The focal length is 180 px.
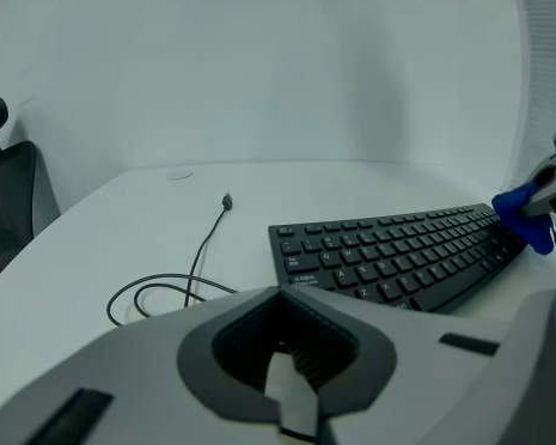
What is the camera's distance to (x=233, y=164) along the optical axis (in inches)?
17.23

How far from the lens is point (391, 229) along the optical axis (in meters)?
0.172

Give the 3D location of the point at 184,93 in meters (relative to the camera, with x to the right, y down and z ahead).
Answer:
(-0.232, -0.306, 0.344)

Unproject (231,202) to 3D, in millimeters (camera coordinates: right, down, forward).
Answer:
(-67, -28, 254)

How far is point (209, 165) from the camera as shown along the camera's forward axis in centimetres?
42.9

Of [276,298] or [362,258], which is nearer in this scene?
[276,298]

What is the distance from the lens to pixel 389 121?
441 millimetres

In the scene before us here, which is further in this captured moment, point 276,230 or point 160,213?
point 160,213

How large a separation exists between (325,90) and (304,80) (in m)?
0.063

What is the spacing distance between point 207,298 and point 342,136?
49.8cm

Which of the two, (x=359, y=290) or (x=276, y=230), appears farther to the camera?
(x=276, y=230)

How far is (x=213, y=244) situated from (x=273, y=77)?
0.415 meters

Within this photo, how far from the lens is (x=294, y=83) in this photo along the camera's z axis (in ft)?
1.205

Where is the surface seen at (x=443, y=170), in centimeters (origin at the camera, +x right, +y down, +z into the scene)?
(57.0, -16.1, 47.1)

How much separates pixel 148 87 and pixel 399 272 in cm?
58.7

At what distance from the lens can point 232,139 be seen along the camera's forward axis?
1.389ft

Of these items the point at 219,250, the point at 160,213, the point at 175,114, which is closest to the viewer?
the point at 219,250

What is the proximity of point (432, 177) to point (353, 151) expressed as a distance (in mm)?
242

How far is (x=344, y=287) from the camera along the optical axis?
119 mm

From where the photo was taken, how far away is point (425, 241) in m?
0.153

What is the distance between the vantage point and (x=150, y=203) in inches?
10.15

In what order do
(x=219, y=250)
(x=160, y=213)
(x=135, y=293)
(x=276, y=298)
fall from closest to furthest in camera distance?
(x=276, y=298) → (x=135, y=293) → (x=219, y=250) → (x=160, y=213)

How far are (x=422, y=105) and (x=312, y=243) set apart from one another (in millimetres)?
656
